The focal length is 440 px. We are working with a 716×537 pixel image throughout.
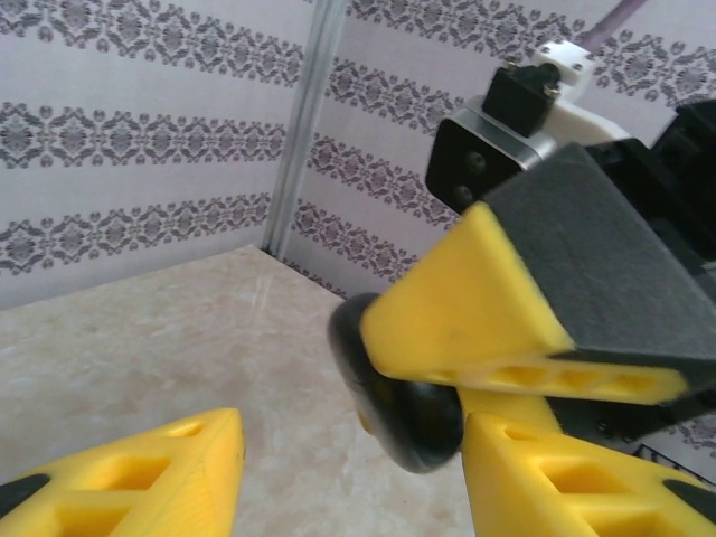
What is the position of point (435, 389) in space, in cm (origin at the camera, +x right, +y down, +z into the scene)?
(2.0, 2.7, 10.1)

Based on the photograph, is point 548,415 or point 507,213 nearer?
point 507,213

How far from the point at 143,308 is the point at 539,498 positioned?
62.1cm

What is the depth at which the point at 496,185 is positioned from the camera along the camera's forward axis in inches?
6.72

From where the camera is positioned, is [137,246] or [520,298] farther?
[137,246]

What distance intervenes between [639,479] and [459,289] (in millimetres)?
43

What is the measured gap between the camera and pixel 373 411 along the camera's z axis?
10.6 centimetres

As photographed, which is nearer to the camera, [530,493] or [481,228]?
[530,493]

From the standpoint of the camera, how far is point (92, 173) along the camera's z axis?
55.3 cm

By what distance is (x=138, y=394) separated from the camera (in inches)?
18.39

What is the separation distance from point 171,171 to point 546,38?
0.562 m

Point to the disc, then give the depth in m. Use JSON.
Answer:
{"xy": [408, 414], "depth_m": 0.101}

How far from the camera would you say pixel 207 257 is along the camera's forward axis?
77.3cm

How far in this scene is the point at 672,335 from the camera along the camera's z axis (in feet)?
0.261

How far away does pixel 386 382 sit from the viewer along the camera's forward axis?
101mm

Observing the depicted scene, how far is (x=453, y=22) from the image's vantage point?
0.653 meters

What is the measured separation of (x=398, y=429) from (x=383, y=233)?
707mm

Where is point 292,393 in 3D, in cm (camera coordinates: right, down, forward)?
(-7.1, 14.8, 54.0)
